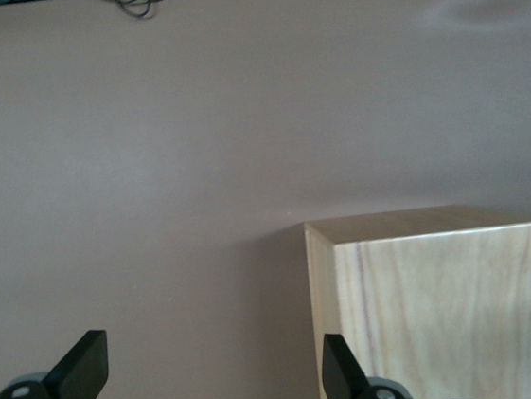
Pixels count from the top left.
The fingertips would come level with the block seen at [428, 290] after a forward move of 264 mm.
Relative to the gripper, the block seen at [428, 290] is on the right.
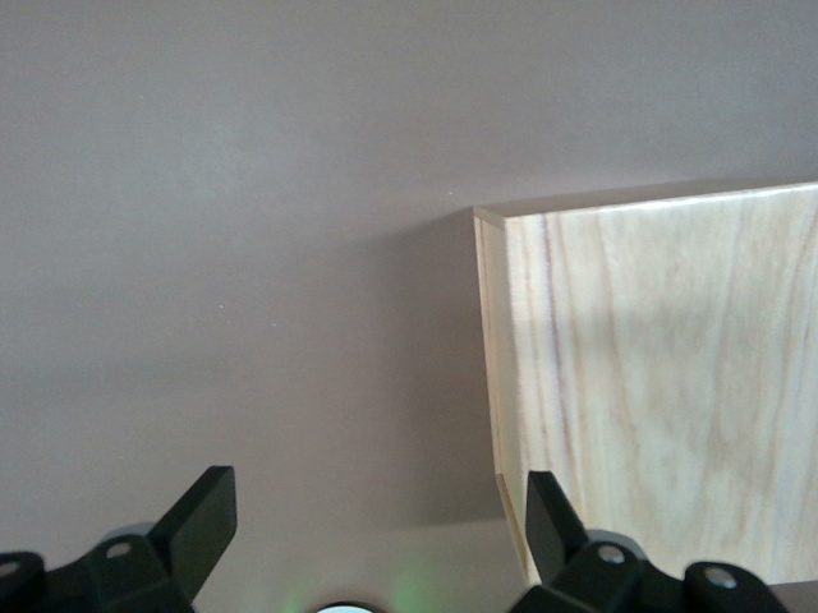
The fingertips would come level with the block seen at [652, 312] after a forward move of 214 mm.
Relative to the gripper, the block seen at [652, 312] is on the right.
